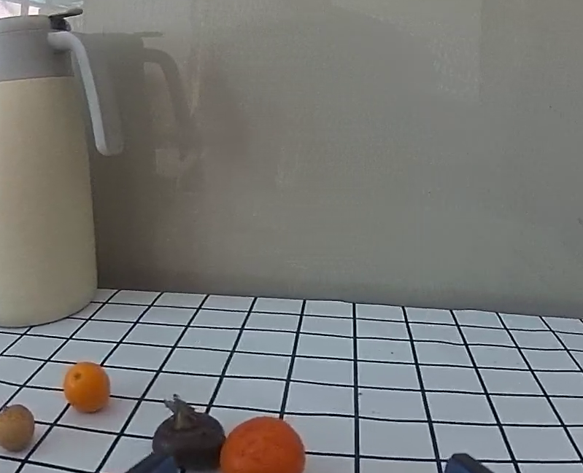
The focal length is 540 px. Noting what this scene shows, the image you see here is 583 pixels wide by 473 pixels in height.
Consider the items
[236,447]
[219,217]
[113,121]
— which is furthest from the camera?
[219,217]

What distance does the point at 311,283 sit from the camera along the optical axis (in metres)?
0.550

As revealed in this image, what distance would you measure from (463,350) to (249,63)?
0.330m

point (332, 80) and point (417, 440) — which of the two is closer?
point (417, 440)

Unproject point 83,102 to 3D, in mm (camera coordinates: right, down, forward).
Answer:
(-194, -132, 479)

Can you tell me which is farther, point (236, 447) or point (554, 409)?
point (554, 409)

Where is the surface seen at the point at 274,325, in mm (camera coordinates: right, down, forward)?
(-15, 77, 468)

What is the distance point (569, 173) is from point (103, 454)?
0.482 metres

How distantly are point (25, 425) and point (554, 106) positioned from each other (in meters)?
0.520

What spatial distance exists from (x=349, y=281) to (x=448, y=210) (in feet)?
0.399

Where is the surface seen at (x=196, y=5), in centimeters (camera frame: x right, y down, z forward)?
(-9.4, -23.2, 50.2)

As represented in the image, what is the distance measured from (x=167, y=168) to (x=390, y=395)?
320mm

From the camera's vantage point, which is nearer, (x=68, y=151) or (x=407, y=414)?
(x=407, y=414)

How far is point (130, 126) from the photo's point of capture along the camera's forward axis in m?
0.534

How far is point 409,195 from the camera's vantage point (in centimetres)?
52.1

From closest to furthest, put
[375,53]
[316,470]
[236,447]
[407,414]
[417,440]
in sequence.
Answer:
[236,447], [316,470], [417,440], [407,414], [375,53]

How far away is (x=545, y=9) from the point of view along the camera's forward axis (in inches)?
18.22

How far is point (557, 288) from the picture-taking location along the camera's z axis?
1.712 feet

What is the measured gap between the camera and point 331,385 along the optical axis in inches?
14.58

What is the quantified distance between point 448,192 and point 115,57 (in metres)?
0.359

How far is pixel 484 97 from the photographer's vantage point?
19.35 inches

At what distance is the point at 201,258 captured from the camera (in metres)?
0.557

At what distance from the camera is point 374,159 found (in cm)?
51.7
